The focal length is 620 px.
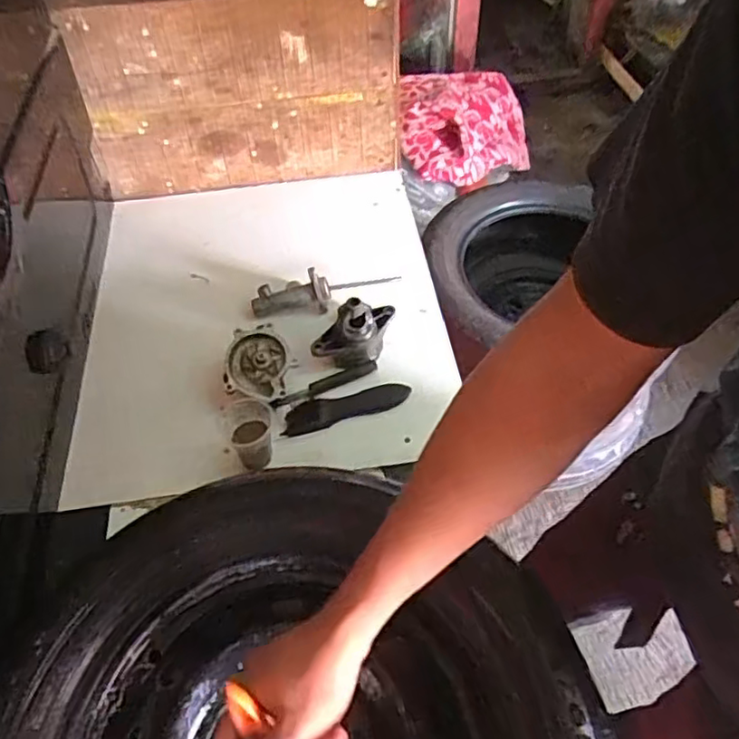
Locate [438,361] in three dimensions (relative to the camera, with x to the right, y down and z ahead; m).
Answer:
(0.102, -0.013, 0.931)

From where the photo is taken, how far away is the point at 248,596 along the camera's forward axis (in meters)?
0.637

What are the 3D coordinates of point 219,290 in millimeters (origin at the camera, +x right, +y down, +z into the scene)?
(-250, -133, 1025)

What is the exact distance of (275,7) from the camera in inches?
35.82

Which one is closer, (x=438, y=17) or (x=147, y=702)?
(x=147, y=702)

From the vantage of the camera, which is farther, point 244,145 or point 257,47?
point 244,145

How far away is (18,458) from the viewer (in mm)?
796

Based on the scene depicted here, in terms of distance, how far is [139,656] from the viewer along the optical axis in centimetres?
59.9

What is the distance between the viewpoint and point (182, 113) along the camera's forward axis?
1.047 metres

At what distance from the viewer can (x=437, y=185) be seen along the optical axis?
6.359 feet

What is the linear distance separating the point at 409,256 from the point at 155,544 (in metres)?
0.602

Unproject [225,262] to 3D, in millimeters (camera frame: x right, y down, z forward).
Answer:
(-250, -187, 1065)

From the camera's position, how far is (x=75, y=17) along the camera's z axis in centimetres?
88.6

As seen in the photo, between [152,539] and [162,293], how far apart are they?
48.3 centimetres

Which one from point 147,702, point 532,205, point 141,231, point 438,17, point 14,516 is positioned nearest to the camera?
point 147,702

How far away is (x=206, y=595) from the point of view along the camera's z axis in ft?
2.068

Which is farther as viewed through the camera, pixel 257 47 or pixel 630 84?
pixel 630 84

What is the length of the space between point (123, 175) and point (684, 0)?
6.193ft

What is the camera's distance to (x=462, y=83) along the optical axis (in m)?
1.978

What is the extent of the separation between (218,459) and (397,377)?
0.278 meters

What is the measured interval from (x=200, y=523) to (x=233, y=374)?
0.296 m

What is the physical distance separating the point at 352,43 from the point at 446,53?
5.093 ft

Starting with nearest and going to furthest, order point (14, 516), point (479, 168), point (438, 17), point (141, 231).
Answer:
point (14, 516)
point (141, 231)
point (479, 168)
point (438, 17)
